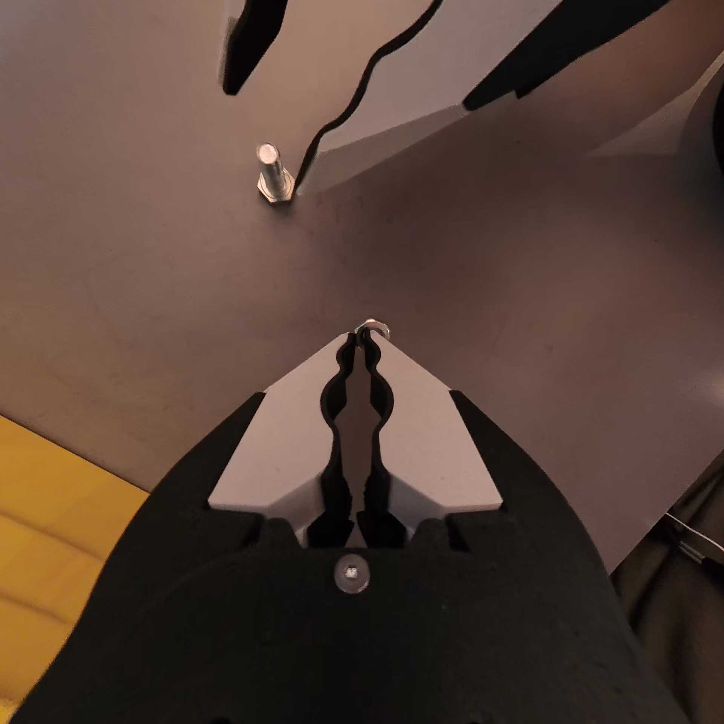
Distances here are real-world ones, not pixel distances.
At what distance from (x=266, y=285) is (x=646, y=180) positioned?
24.1 cm

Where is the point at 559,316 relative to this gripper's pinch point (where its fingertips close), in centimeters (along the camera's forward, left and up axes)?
(4.5, -12.9, 1.5)

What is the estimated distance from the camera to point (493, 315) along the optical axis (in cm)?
19.0

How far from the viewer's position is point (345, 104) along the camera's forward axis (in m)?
0.155

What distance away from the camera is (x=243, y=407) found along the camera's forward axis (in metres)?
0.090

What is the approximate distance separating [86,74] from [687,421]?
420 mm

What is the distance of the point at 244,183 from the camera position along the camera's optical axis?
0.505ft

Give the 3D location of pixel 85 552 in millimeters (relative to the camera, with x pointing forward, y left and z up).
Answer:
(121, 111, -76)

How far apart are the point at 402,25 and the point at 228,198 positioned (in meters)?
0.123

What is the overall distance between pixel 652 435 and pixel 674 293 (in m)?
0.105

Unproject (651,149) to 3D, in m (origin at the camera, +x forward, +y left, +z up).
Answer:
(0.186, -0.178, 0.130)

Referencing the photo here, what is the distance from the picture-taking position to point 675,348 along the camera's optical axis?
0.217 meters

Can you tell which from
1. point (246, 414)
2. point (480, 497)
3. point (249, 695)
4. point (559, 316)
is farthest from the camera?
point (559, 316)

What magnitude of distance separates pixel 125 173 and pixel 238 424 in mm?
146

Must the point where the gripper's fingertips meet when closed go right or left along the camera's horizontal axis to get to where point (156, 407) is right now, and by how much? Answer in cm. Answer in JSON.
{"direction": "left", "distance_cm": 11.2}

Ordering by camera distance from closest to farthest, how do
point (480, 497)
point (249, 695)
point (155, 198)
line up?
1. point (249, 695)
2. point (480, 497)
3. point (155, 198)

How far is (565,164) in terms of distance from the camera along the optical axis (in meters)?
0.180

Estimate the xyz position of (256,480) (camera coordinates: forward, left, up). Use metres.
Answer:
(0.069, 0.024, -0.027)

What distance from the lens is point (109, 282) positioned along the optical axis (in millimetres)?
152

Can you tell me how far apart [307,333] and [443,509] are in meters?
0.128

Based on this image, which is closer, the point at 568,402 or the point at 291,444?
the point at 291,444

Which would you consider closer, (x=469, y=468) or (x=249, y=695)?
(x=249, y=695)

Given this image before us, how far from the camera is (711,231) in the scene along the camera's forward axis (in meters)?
0.204

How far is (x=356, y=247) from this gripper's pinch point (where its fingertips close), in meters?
0.052

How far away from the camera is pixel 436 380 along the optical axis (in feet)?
0.329

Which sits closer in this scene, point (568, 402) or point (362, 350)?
point (362, 350)

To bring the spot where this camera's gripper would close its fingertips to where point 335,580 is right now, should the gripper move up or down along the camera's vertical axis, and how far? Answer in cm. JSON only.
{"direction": "down", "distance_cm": 5.0}
